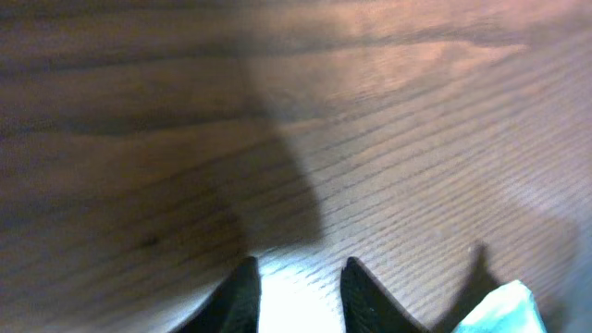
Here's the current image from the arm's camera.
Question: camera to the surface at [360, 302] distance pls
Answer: ~2.6 in

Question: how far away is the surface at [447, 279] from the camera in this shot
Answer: ~5.5 in

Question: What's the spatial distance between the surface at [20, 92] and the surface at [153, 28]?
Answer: ~1.4 in

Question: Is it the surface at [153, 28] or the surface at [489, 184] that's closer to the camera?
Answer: The surface at [153, 28]

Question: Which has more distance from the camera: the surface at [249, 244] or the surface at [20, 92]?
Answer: The surface at [249, 244]

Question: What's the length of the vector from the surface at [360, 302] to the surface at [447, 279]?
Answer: ~3.7 in

